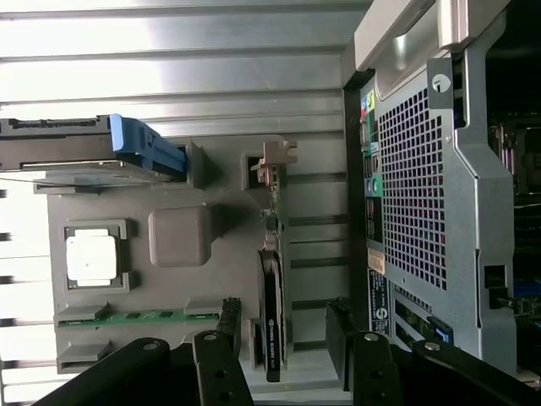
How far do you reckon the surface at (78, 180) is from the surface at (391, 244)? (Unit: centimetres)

approx 22.4 centimetres

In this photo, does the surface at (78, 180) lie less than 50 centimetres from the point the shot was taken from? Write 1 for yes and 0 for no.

1

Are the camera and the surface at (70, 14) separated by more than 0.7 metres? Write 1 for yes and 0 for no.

0

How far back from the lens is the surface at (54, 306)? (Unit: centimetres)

Close to 30.1 centimetres.

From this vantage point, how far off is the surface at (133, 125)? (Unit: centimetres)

Depth: 15.1 centimetres.

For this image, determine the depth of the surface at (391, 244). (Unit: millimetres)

244 millimetres from the camera.

